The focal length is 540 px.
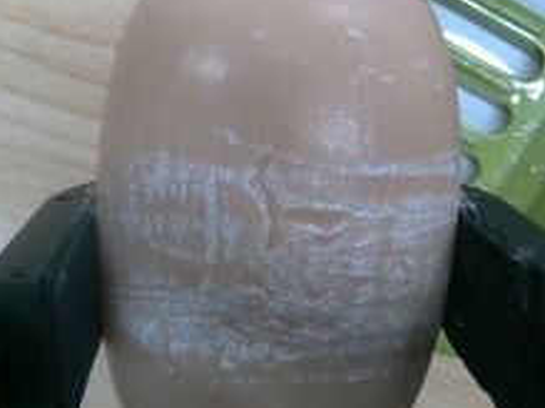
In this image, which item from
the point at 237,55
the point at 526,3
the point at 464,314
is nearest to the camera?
the point at 237,55

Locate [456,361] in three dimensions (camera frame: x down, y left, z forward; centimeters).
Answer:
(5.6, -6.4, 19.5)

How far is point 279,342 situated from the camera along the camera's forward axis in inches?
2.88

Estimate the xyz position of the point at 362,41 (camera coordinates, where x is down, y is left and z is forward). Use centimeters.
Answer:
(-2.0, -1.1, 6.7)

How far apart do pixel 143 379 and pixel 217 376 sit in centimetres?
1.2

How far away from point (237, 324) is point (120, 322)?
1.8 cm

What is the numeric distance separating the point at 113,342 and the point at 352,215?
0.133 ft

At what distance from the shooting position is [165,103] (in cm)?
6.7

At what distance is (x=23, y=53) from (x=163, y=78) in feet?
0.363

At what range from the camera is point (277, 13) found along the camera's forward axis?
6.5cm

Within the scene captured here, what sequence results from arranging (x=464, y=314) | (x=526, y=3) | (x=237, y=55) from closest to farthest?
(x=237, y=55), (x=464, y=314), (x=526, y=3)

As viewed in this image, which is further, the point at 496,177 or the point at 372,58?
the point at 496,177

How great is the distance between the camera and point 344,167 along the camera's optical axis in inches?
2.64

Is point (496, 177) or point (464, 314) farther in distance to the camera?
point (496, 177)

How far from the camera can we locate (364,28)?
0.221ft

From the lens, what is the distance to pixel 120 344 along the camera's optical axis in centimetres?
7.8

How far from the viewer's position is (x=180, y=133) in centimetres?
6.6

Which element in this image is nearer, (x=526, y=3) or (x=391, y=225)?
(x=391, y=225)

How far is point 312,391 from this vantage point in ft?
0.246

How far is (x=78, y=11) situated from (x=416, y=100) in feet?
0.393

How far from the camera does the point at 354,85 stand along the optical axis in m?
0.067

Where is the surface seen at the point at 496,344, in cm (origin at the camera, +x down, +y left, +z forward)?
(2.0, -3.1, 7.8)
